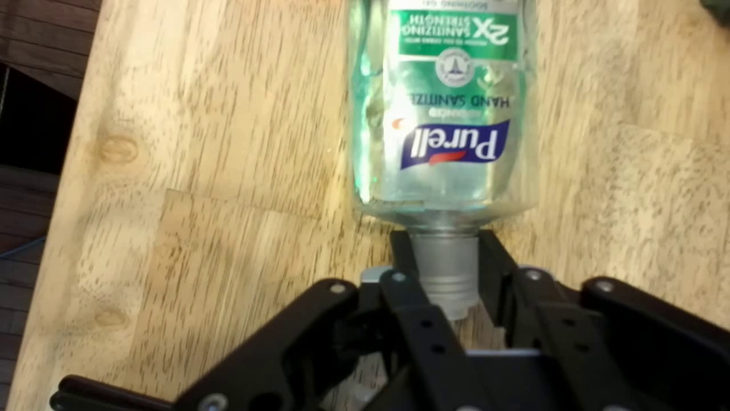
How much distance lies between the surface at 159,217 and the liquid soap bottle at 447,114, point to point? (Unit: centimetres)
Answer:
Approx. 12.1 cm.
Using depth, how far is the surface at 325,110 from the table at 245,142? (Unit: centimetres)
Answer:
Approx. 3.6 cm.
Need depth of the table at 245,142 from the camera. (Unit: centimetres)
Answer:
Approx. 17.4 cm.
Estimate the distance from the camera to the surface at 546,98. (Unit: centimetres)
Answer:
Approx. 19.2 cm.
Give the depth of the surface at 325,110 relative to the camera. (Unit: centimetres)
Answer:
Approx. 17.8 cm.
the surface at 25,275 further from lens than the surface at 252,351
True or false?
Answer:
True.
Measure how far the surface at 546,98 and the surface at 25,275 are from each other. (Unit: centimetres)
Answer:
Approx. 123.9 cm.
